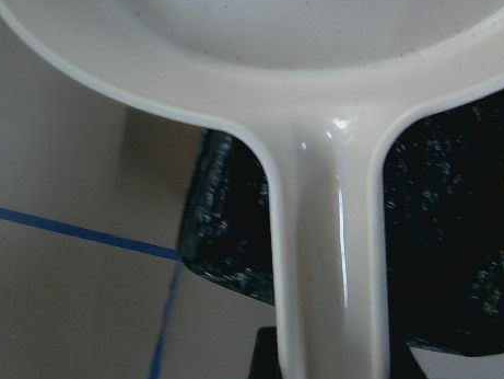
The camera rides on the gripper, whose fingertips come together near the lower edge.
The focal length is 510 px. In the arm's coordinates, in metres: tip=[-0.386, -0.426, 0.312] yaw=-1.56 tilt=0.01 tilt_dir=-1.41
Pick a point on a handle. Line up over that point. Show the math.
Handle: pixel (329, 276)
Spot straight below the gripper: (329, 363)
Error right in the picture ≈ -0.002 m
Error up in the picture ≈ 0.034 m
Picture right, in the arm's axes = (cos(yaw), sin(yaw)) = (cos(-1.56), sin(-1.56)) = (0.011, -1.000)
Picture up, in the arm's axes = (-sin(yaw), cos(yaw)) = (1.000, 0.011)
Move = error right × picture right + error up × picture up = -0.002 × (0.011, -1.000) + 0.034 × (1.000, 0.011) = (0.034, 0.002) m
Target = tip + move = (-0.386, -0.426) + (0.034, 0.002) = (-0.352, -0.424) m
Length of the move = √(0.034² + 0.002²) = 0.034 m
Lined up before moving (within 0.02 m)? 0.034 ≥ 0.02, so no
